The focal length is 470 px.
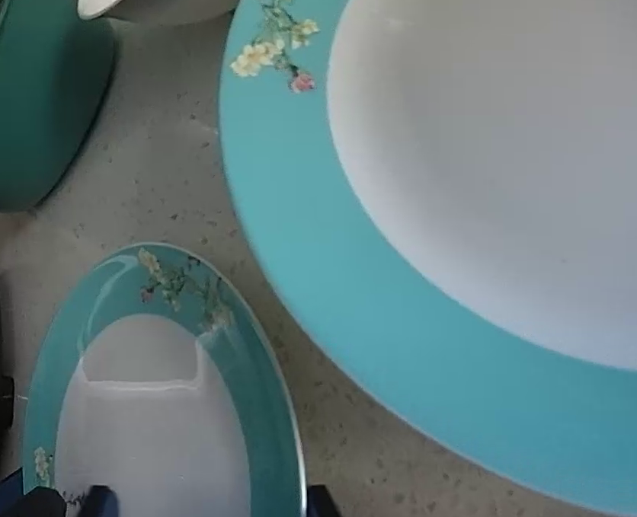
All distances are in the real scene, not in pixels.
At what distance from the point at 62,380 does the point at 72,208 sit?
11.0 centimetres

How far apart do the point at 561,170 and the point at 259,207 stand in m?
0.075

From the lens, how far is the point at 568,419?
7.1 cm

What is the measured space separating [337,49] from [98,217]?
153mm

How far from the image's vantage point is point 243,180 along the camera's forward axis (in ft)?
0.384

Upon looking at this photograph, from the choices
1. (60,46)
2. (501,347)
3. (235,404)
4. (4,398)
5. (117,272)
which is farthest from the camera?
(4,398)

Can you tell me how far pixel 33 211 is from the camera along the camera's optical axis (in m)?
0.297

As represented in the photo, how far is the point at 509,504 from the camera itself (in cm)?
8.6

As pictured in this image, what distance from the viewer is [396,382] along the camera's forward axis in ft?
0.271

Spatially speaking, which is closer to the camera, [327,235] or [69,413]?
[327,235]

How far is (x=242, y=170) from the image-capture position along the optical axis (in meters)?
0.119

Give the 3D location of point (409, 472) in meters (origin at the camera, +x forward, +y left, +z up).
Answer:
(0.101, -0.024, -0.049)

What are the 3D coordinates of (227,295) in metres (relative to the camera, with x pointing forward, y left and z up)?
(0.139, 0.027, -0.011)

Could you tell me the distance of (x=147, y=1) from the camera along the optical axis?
140 mm

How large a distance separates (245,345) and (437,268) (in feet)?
0.196

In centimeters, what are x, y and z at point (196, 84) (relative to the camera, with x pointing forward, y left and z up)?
(19.8, 5.0, 8.2)

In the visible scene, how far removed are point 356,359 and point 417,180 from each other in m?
0.057

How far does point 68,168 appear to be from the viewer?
0.269 metres

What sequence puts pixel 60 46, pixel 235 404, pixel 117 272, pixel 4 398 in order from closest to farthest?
pixel 235 404
pixel 117 272
pixel 60 46
pixel 4 398

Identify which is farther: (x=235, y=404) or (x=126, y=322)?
(x=126, y=322)

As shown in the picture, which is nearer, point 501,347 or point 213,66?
point 501,347

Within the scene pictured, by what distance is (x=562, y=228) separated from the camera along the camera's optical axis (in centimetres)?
9.7

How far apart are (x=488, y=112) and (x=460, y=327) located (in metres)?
0.059
